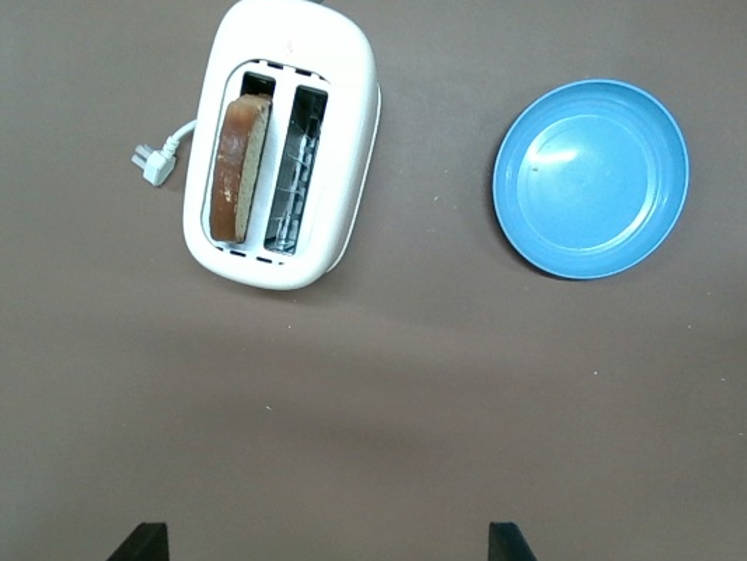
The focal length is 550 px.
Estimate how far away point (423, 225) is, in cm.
58.8
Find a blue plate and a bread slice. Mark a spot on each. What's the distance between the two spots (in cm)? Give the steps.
Blue plate: pixel (592, 171), depth ≈ 56.5 cm
Bread slice: pixel (243, 132), depth ≈ 36.0 cm
Offset across the image ≈ 32.0 cm
Depth offset = 56.5 - 36.0 = 20.5 cm
Total distance = sqrt(offset across the image^2 + depth offset^2) = sqrt(32.0^2 + 20.5^2) = 38.0 cm
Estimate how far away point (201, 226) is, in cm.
43.4
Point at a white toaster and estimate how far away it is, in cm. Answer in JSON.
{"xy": [290, 49], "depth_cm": 40.3}
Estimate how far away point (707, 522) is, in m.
0.66
